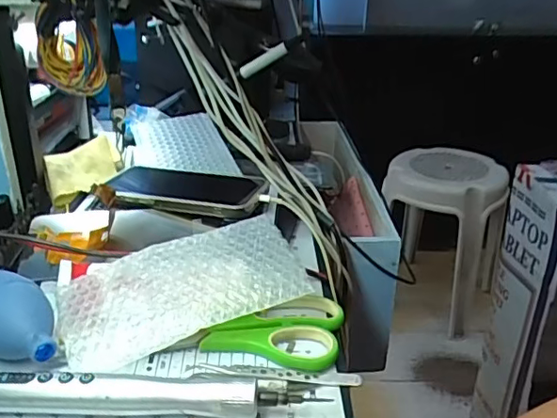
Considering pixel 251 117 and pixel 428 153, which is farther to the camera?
pixel 428 153

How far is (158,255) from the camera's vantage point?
1.308 feet

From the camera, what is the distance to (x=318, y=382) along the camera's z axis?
0.35 meters

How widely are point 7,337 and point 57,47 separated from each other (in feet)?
0.79

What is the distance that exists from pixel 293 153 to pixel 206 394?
397 millimetres

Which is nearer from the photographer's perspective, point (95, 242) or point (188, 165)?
point (95, 242)

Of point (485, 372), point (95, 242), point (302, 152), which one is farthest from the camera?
point (485, 372)

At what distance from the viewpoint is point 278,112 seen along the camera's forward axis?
0.87 meters

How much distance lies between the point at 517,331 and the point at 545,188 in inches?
9.95

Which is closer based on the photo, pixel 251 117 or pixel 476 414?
pixel 251 117

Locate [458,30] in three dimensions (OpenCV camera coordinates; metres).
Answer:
(0.592, -0.586, 1.811)

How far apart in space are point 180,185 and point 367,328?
0.25m

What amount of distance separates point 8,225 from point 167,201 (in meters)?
0.13

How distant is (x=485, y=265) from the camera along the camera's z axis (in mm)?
1681

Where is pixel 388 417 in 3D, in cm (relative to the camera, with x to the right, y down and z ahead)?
(24.8, 47.2, 124.8)

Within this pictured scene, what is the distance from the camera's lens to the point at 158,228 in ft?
1.60

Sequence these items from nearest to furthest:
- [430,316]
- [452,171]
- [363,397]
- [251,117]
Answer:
[251,117] → [363,397] → [452,171] → [430,316]

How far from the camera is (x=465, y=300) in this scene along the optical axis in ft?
4.91

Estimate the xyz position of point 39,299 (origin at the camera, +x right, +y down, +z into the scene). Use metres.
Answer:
(-0.155, 0.059, 0.359)

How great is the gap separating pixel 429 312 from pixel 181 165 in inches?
52.33

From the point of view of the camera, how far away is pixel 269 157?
52.2 centimetres

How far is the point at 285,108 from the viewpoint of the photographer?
867 millimetres

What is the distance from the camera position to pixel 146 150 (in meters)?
0.59
